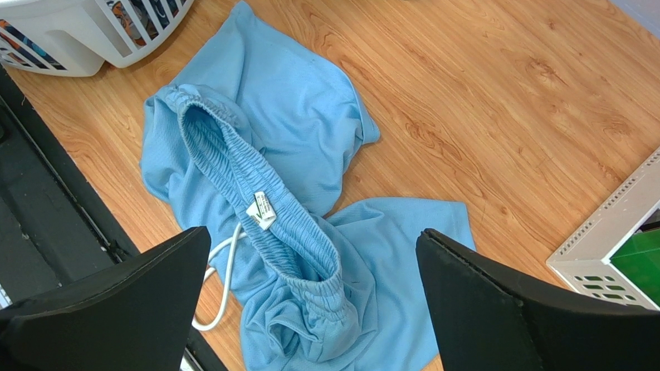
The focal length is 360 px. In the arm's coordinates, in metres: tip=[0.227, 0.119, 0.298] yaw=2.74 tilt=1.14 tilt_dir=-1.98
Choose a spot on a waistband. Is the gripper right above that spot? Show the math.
Waistband: pixel (253, 175)
Where the gripper would land: (309, 266)
Offset right in the picture ≈ -0.061 m
Offset up in the picture ≈ 0.098 m
Picture right, in the arm's axes = (cos(yaw), sin(yaw)) = (cos(2.74), sin(2.74)) = (-0.920, 0.391)
Picture up, in the arm's axes = (-sin(yaw), cos(yaw)) = (-0.391, -0.920)
Move = offset right × picture right + offset up × picture up = -0.061 × (-0.920, 0.391) + 0.098 × (-0.391, -0.920) = (0.018, -0.114) m
New position = tip + move = (0.227, 0.119) + (0.018, -0.114) = (0.245, 0.005) m
Distance to move = √(0.018² + (-0.114)²) = 0.115 m
Lined up (within 0.02 m)? 0.115 ≥ 0.02, so no
